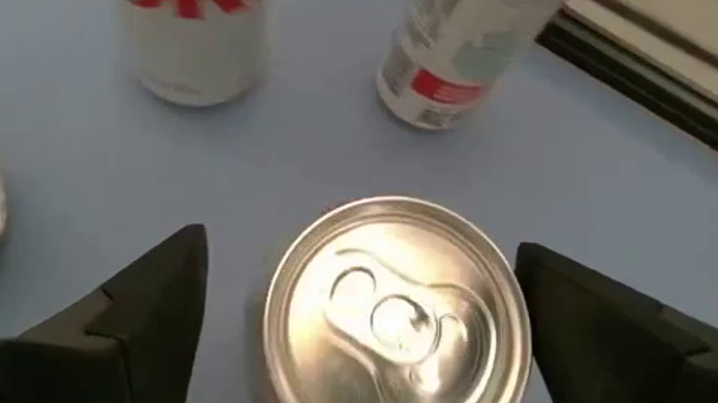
4.1 cm — is the upright can @ column 396, row 322 closer than that to the camera? Answer yes or no. No.
Say which is nearer to the lens: the point at column 705, row 129 or the point at column 448, row 399. The point at column 448, row 399.
how far away is the point at column 544, row 92 from the camera in this shot Approx. 29.4 cm.
Distance from the point at column 705, row 129 to the upright can @ column 396, row 322? Approx. 30.4 cm.
Does the camera see the point at column 588, row 234 from a shorter distance than the point at column 149, row 399? Answer yes or no. No.
